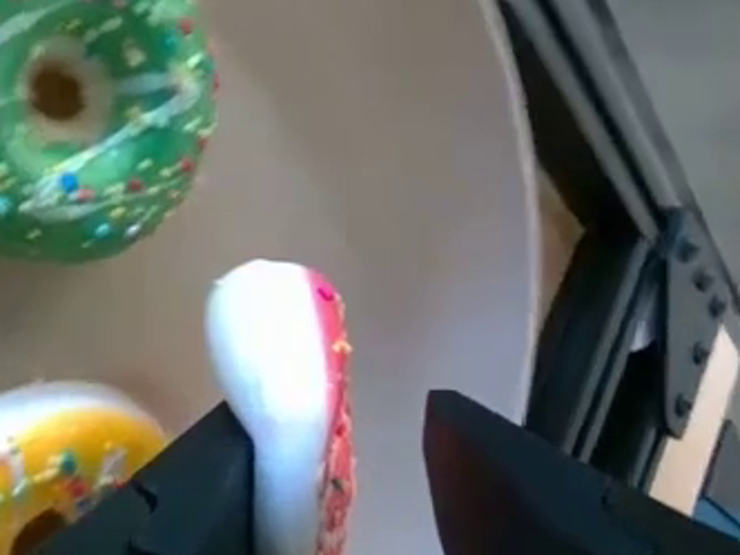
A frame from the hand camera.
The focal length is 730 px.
**Question:** fingertips to the green donut located at (39, 81), full move in tool frame pls
(in centimeters) A rough figure will do.
**Answer:** Reaching the green donut located at (39, 81) means the fingers travel 5 cm left, 5 cm up and 2 cm forward.

**Question:** Is the white-and-pink donut located at (277, 335) to your left, gripper-wise?
**Answer:** Yes.

**Question:** Depth to the white-and-pink donut located at (277, 335), please. (in centimeters) A rough figure will do.
**Answer:** The white-and-pink donut located at (277, 335) sits 9 cm from the camera.

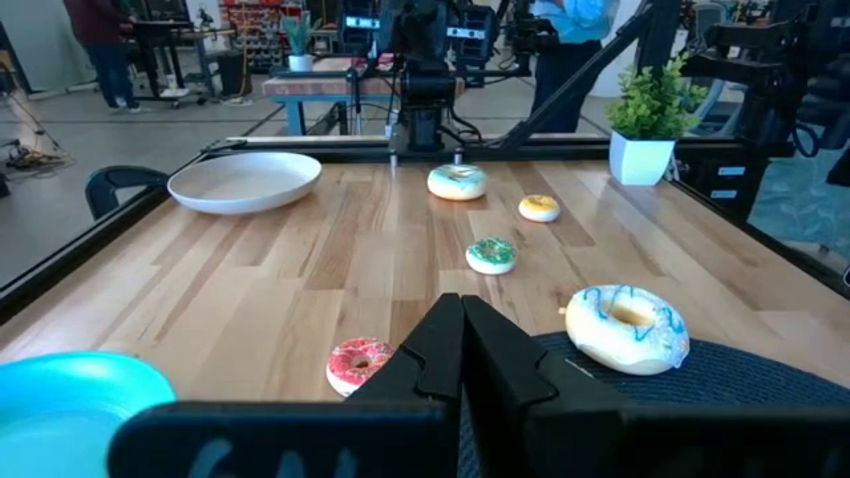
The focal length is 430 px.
**Question:** fingertips to the white frosted donut located at (627, 329), full move in tool frame pls
(in centimeters) A rough figure will do.
**Answer:** Reaching the white frosted donut located at (627, 329) means the fingers travel 12 cm right, 10 cm down and 16 cm forward.

**Question:** Is the large pink-frosted donut located at (361, 356) to your left, gripper-wise?
**Answer:** Yes.

**Question:** Depth to the large pink-frosted donut located at (361, 356), please. (in centimeters) A rough figure will do.
**Answer:** The large pink-frosted donut located at (361, 356) sits 30 cm from the camera.

